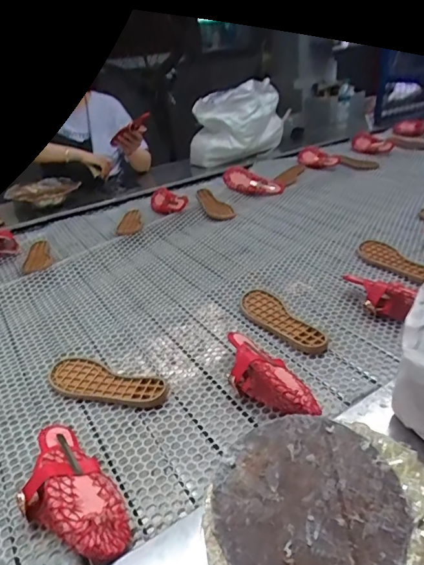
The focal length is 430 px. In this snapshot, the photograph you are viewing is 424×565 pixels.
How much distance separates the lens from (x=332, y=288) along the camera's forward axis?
896 millimetres

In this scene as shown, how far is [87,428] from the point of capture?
0.635 meters

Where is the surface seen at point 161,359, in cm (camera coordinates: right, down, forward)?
(-8.8, 13.5, 76.1)

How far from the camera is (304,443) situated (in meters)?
0.464

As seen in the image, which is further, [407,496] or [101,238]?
[101,238]

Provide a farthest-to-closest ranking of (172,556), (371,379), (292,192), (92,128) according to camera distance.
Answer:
(92,128)
(292,192)
(371,379)
(172,556)

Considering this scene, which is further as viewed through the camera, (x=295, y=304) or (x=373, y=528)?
(x=295, y=304)

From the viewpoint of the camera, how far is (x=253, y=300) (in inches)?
33.98

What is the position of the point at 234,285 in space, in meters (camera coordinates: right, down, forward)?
(0.048, 0.006, 0.936)

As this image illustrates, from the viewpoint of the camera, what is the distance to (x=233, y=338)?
28.28 inches

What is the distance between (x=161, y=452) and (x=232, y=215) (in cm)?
80.2

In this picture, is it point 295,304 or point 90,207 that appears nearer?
point 295,304

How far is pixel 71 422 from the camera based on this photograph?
0.650m

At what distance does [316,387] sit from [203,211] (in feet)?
2.399

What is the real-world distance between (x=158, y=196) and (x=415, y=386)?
1.002 metres

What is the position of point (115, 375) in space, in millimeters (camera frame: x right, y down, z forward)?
(-160, 154, 718)

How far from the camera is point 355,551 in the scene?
1.204 feet

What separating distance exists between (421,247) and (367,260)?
15.3cm

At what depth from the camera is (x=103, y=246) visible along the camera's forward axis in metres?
1.148

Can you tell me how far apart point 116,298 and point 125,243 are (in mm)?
251

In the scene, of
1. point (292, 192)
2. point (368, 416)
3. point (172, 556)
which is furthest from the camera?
point (292, 192)

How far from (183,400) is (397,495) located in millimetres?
343

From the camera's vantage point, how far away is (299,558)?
0.364 meters
